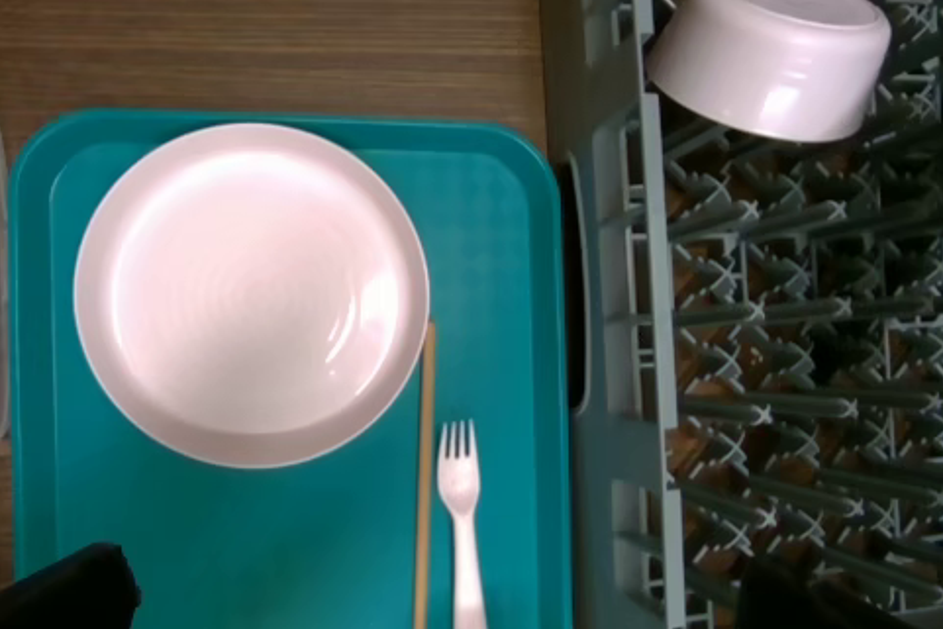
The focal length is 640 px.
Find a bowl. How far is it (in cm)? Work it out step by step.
Position in the image: (253, 285)
Opposite edges: (75, 295), (428, 295)
Size in pixels = 428 - 75 = 353 px
Actual size ≈ 18.6 cm
Depth = focal length * actual size / size in pixels = 640 * 18.6 / 353 = 33.7 cm
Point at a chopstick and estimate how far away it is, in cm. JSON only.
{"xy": [428, 343], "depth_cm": 37.6}
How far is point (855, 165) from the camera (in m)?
0.42
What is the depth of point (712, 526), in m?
0.40
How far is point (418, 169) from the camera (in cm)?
38.0
